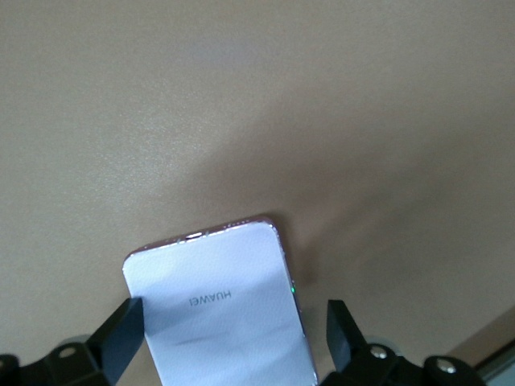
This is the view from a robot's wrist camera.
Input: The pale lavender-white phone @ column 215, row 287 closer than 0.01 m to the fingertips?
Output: No.
